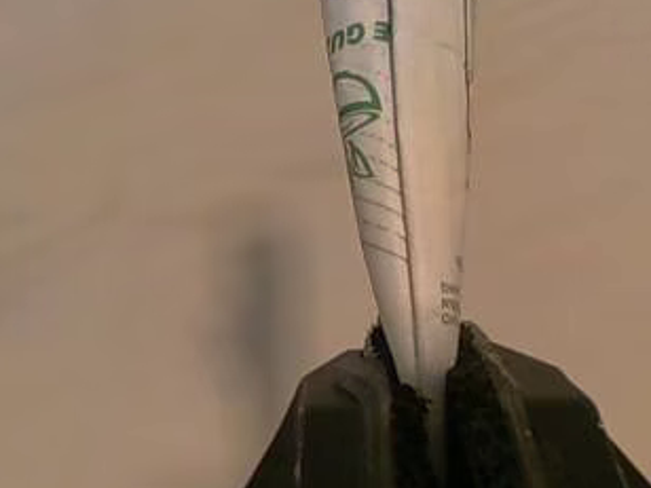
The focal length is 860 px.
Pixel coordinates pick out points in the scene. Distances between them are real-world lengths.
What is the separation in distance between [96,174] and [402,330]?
27.7cm

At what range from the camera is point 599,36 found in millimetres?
374

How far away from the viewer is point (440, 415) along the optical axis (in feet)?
0.278

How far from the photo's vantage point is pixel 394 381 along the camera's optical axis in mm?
85

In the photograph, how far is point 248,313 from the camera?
1.022ft

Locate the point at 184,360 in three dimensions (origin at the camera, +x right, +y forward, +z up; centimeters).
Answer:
(-4.9, 30.3, -4.1)

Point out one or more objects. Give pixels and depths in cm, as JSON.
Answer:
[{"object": "thin flat wrapper", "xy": [394, 53], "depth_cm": 9.7}]

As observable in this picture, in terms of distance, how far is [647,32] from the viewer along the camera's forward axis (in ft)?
1.228

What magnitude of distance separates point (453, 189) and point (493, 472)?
0.115 ft

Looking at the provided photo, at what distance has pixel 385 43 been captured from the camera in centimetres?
9.7

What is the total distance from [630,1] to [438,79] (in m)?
0.323

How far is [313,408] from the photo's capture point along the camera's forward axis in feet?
0.250

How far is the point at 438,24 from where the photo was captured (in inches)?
3.88

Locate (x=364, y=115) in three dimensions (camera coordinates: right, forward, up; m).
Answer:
(0.004, 0.096, 0.014)
